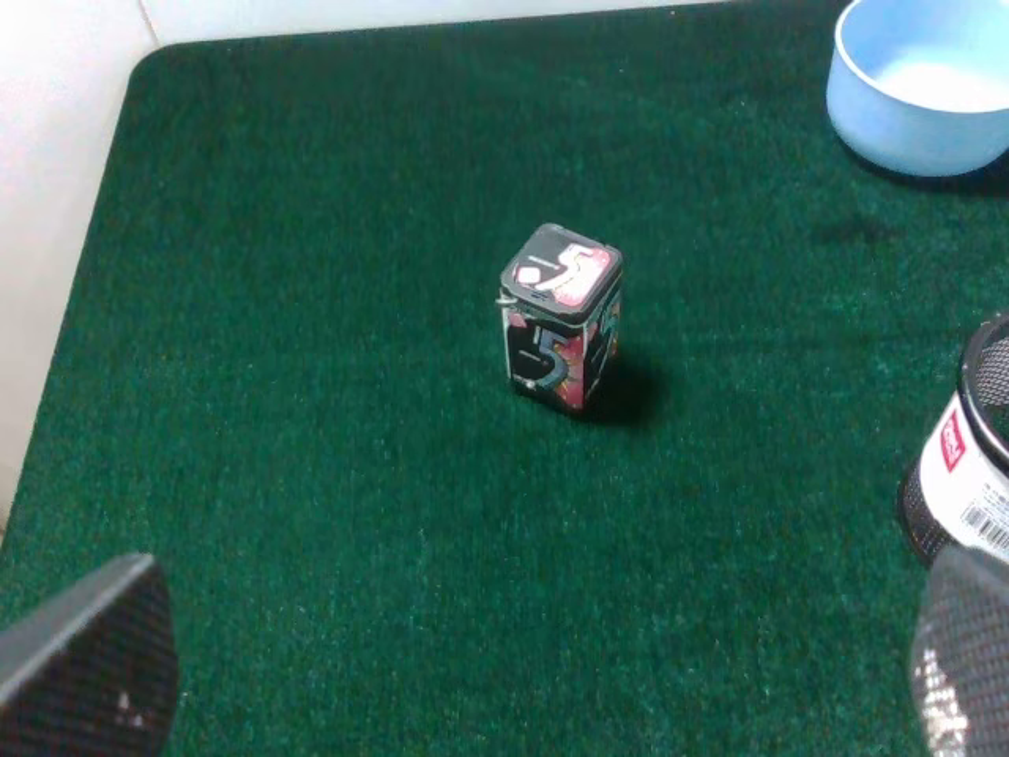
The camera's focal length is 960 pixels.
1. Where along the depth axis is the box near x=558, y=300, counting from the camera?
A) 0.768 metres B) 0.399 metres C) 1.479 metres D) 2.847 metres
B) 0.399 metres
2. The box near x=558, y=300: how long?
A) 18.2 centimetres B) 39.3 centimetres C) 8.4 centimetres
C) 8.4 centimetres
